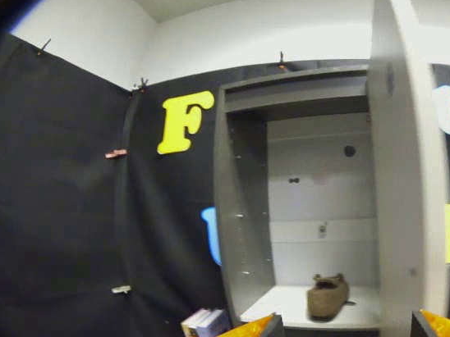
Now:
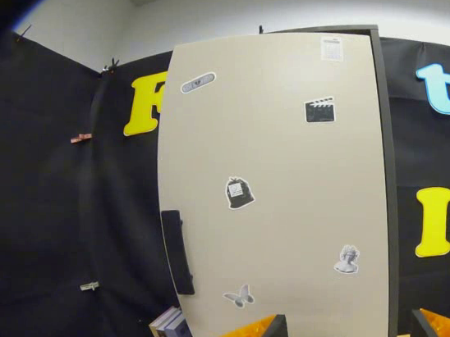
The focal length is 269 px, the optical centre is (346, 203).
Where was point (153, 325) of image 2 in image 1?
[185, 324]
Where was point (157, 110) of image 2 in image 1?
[189, 131]
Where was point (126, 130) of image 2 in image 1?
[160, 149]
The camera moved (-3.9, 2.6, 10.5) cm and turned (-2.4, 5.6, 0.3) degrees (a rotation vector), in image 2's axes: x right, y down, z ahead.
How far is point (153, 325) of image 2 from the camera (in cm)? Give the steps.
Same point in image 1: (185, 324)
Lens distortion: too large to triangulate
Estimated depth ≈ 46.3 cm
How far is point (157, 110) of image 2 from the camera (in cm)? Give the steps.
Same point in image 1: (189, 131)
Lens distortion: too large to triangulate
Estimated depth ≈ 79.5 cm
